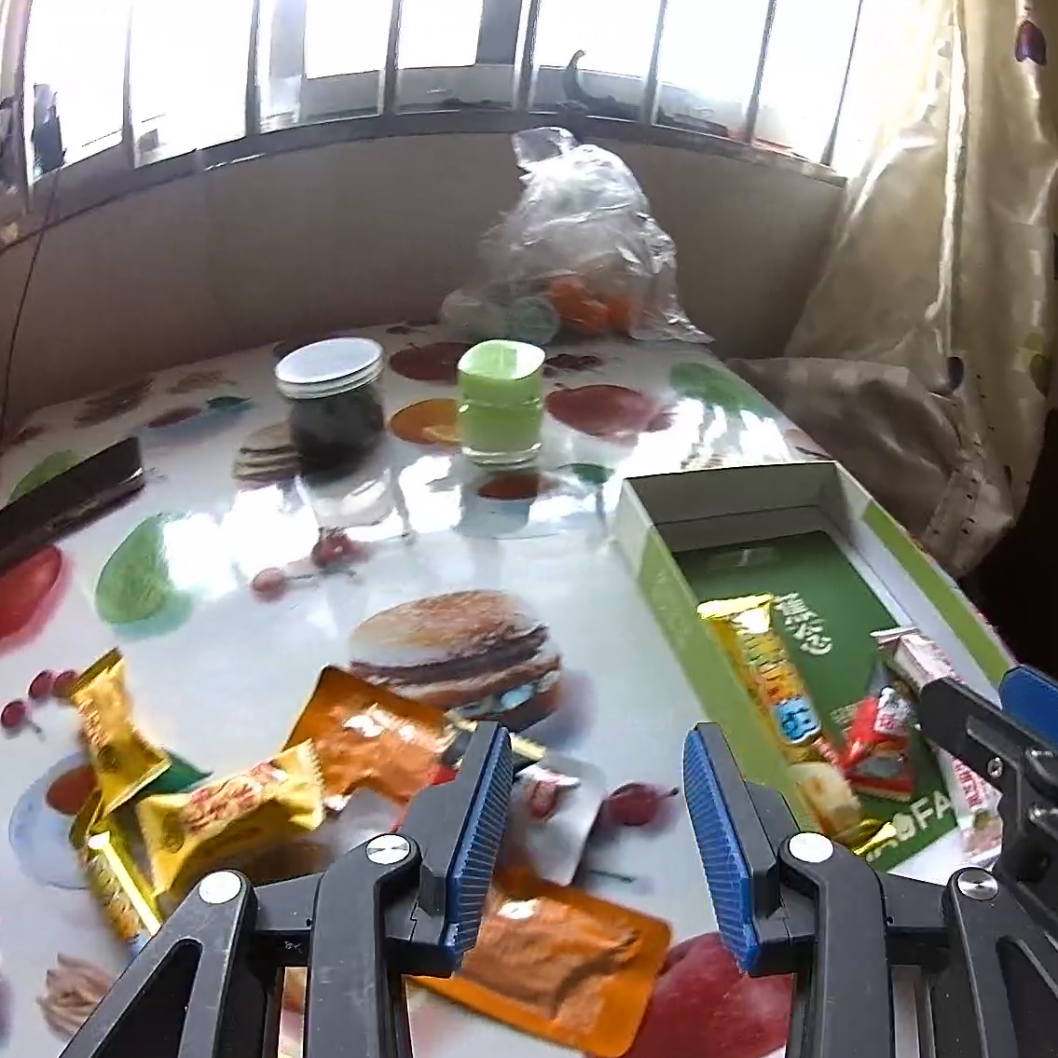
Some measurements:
A gripper closing on the green jar near (501, 412) needs an opening of about 0.049 m.
The camera is separated from the plastic bag near (578, 260) by 0.426 m.
The camera is separated from the dark jar near (329, 382) by 0.298 m.
